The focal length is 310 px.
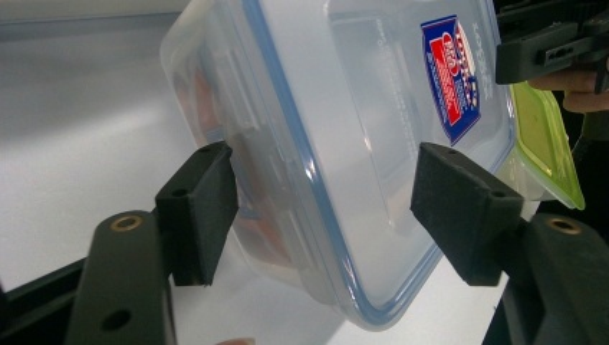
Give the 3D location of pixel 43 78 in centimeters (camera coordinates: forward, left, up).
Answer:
(12.2, 10.3, 3.7)

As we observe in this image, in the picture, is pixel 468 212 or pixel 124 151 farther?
pixel 124 151

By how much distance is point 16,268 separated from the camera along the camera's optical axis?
0.100 m

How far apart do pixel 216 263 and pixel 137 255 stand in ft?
0.089

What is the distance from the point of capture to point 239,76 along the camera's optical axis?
0.086 metres

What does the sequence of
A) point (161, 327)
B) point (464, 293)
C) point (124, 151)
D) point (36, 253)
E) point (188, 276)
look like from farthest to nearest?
point (464, 293) → point (124, 151) → point (36, 253) → point (188, 276) → point (161, 327)

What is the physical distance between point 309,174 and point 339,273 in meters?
0.032

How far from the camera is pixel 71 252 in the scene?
0.109 m

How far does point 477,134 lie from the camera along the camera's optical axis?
7.03 inches

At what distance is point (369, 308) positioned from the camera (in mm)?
98

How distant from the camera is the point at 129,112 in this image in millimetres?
136

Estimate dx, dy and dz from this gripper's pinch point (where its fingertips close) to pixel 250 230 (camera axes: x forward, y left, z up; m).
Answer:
(0.015, 0.026, -0.027)

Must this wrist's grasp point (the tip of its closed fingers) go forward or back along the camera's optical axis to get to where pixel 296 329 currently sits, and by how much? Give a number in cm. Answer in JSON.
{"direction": "forward", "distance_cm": 3.6}

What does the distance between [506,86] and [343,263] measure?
0.183 m

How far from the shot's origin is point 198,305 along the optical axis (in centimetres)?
12.5

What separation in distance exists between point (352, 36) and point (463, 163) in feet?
0.184

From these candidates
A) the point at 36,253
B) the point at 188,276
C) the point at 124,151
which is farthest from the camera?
the point at 124,151

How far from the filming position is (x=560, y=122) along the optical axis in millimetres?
314

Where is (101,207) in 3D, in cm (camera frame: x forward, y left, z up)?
(11.8, 7.8, -1.3)

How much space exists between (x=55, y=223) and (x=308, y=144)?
0.095 m

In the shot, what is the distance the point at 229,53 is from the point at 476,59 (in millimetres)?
156

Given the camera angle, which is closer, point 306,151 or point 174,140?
point 306,151

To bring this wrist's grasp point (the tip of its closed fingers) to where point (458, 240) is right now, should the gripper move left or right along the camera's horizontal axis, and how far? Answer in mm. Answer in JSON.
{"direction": "right", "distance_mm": 38}

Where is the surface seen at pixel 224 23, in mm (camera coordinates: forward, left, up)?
(82, 21, 39)

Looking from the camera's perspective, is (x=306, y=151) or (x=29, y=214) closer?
(x=306, y=151)

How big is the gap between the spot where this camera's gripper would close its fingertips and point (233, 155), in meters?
0.029

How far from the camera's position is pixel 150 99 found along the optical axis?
14.3 cm
